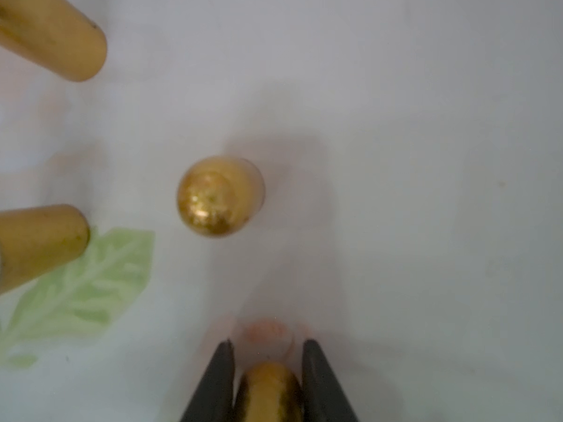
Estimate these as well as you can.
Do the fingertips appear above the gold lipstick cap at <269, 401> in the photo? Yes.
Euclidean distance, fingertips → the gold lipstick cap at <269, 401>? Around 1.7 centimeters, I'd say.
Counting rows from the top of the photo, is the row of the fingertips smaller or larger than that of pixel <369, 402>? The row number is smaller for the fingertips.
